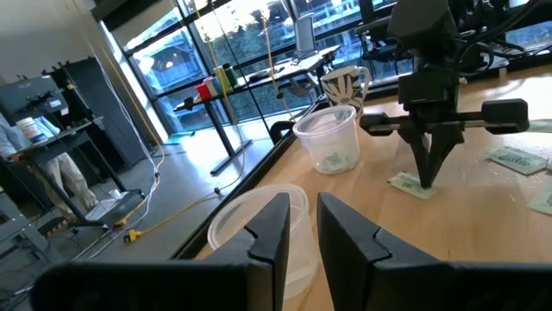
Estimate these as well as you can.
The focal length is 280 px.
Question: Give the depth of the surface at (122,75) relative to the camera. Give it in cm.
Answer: 439.9 cm

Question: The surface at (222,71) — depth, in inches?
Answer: 94.6 in

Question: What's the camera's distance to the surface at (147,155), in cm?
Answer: 441.0 cm

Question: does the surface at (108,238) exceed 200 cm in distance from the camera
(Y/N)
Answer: Y

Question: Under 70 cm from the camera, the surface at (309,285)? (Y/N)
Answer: Y

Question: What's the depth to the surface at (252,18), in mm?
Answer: 3430 mm

